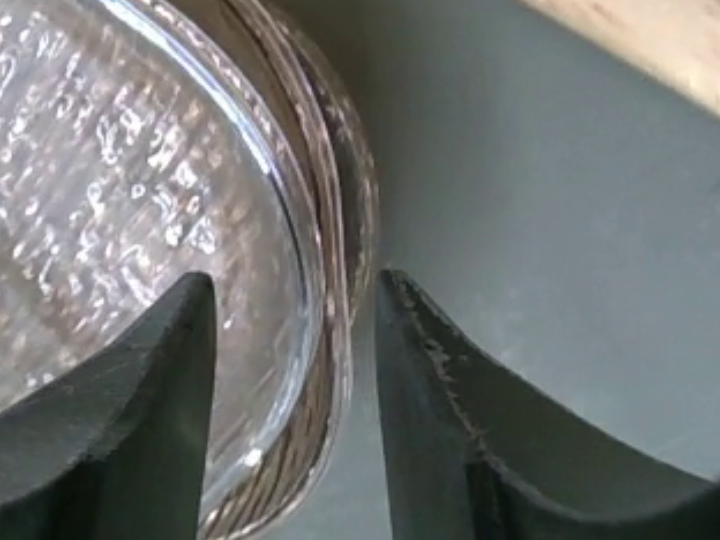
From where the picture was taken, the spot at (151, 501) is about 9 cm away.
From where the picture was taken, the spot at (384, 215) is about 21 cm away.
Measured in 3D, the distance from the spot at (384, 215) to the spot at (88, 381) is 13 cm.
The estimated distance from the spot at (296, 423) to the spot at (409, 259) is 6 cm.
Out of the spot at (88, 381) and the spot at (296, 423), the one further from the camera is the spot at (296, 423).
